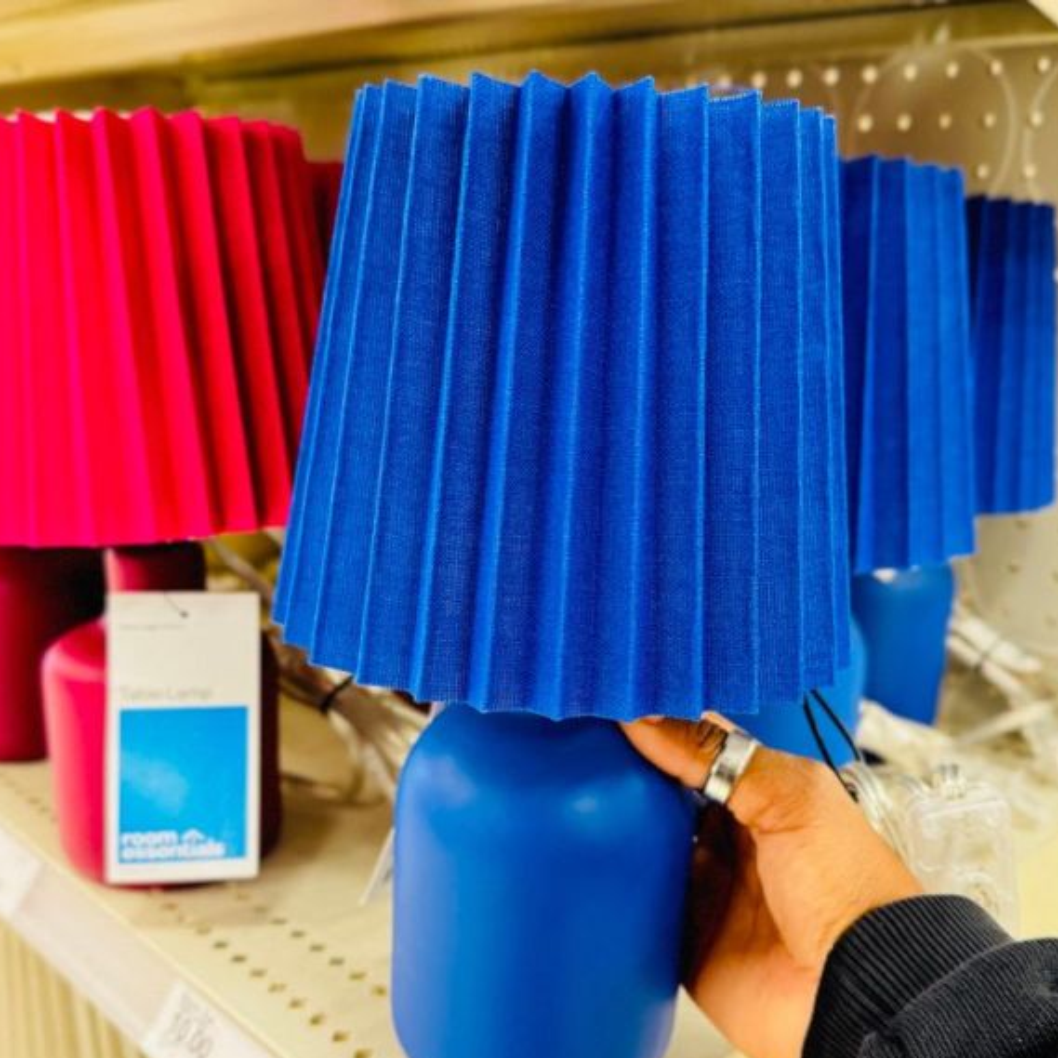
Compare the depth of the point at (542, 648) and the price tag at (183, 737). Which is farther? Answer in a sentence. Depth comparison of the point at (542, 648) and the price tag at (183, 737): the farther is the price tag at (183, 737).
How much distance separates the camera from the blue ceramic lamp base at (534, 912)? Answer in a sentence. In this image, the depth of the blue ceramic lamp base at (534, 912) is roughly 18.6 inches.
Is the camera more than 30 inches away from the pink pleated lampshade at (121, 326)? Reply YES or NO. NO
From this vantage point, how far off is the point at (620, 614)? Answer in a sentence. In camera coordinates, the point at (620, 614) has a depth of 16.8 inches.
the camera and the blue table lamp at (566, 529) less than 30 inches apart? Reply YES or NO. YES
Camera distance of the black sleeve cuff? Answer in a sentence. The depth of the black sleeve cuff is 18.7 inches.
Any idea how far the blue ceramic lamp base at (534, 912) is from the point at (361, 536)? Answer in a sentence. The real-world distance between the blue ceramic lamp base at (534, 912) and the point at (361, 536) is approximately 4.8 inches.
How far is the point at (620, 614) away from the pink pleated lampshade at (121, 326)? Answer in a sentence. A straight line from the point at (620, 614) to the pink pleated lampshade at (121, 326) would be 9.6 inches long.
